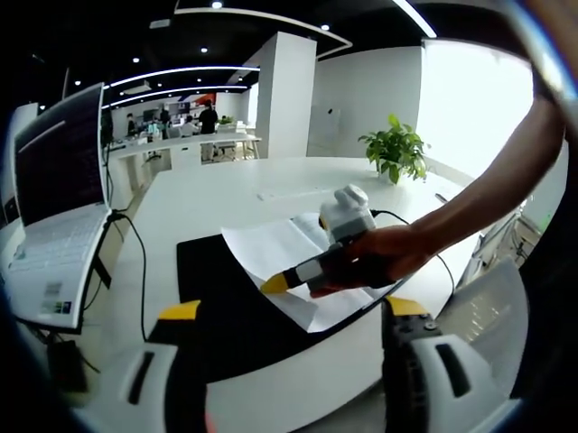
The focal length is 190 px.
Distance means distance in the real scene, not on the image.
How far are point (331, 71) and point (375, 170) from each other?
3.089 metres

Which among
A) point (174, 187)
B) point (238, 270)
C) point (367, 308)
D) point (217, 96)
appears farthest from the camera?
point (217, 96)

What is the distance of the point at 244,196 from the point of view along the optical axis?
0.637m

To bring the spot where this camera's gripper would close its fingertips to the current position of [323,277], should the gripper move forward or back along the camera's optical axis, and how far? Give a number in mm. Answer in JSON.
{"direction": "forward", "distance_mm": 113}

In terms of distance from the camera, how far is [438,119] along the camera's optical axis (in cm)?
165.9

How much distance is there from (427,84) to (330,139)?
207.8 centimetres

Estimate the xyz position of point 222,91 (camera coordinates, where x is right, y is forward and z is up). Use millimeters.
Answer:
(-2491, 5432, 4498)

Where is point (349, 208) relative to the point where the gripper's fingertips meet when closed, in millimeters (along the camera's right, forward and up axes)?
(72, 128, 69)

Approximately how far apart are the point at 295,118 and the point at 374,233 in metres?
3.033

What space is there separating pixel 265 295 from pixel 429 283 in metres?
0.341

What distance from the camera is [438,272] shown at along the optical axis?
1.117ft

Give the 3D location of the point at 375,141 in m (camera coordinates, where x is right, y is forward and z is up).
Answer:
(0.451, 0.903, 0.408)

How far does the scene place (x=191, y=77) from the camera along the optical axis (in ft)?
14.362

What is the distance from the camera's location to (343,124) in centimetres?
301.4

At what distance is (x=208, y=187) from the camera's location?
0.700 m

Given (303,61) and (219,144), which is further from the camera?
(219,144)

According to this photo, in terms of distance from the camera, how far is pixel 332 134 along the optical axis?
10.557ft

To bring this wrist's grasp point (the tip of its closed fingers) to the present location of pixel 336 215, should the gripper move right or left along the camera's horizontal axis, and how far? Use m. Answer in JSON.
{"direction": "right", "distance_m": 0.055}

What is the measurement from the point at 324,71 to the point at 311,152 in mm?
1839

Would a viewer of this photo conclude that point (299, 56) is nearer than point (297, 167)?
No

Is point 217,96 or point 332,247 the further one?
point 217,96

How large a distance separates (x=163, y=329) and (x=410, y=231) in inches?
9.61

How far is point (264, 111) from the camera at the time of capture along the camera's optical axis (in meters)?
2.697

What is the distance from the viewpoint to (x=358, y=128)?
278.4 centimetres

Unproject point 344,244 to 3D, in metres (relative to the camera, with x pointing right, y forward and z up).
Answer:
(0.065, 0.228, -0.035)

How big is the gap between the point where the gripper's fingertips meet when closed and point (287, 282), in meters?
0.125

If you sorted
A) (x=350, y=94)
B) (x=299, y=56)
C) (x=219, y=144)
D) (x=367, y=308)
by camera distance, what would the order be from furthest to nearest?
(x=219, y=144), (x=350, y=94), (x=299, y=56), (x=367, y=308)
